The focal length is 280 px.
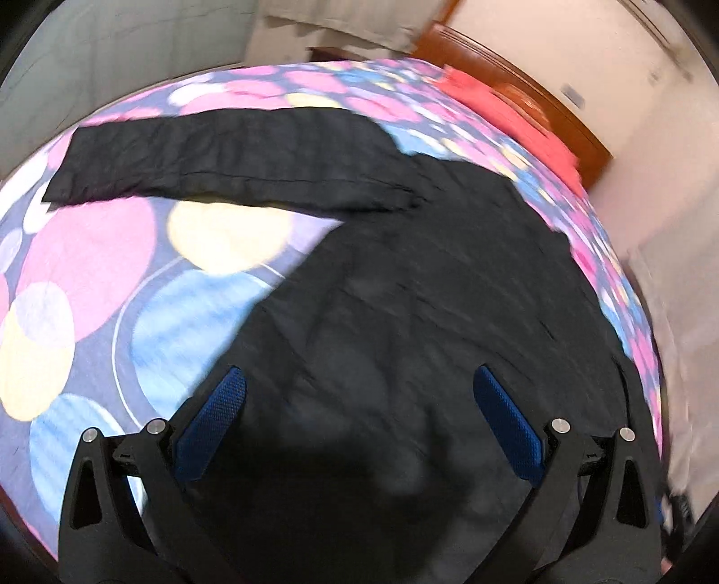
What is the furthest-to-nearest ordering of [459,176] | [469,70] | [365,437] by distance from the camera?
[469,70] > [459,176] > [365,437]

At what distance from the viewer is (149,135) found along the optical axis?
0.208 metres

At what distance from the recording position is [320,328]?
0.160 meters

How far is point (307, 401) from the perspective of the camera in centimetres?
13.3

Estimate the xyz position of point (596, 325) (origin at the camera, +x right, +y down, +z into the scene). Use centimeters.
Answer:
(38.6, 5.4, 32.9)

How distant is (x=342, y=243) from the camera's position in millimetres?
206

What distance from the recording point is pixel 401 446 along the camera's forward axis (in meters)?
0.136

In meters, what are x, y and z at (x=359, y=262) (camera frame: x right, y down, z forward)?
(-0.002, -0.021, 0.200)

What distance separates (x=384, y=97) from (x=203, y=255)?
639mm

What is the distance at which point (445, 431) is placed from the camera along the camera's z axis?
0.147 meters

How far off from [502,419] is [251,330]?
0.130m

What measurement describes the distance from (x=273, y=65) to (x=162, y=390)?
719mm

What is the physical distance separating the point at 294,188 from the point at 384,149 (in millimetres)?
118

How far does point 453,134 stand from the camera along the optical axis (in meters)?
0.602

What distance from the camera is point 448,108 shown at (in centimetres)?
81.7

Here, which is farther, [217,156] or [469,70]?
[469,70]

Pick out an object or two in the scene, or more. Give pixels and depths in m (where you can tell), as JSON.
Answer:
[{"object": "wooden headboard", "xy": [539, 95], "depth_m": 1.097}, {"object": "large black garment", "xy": [427, 292], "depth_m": 0.206}, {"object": "colourful circle-patterned sheet", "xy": [113, 270]}]

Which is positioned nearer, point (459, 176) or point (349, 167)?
point (349, 167)
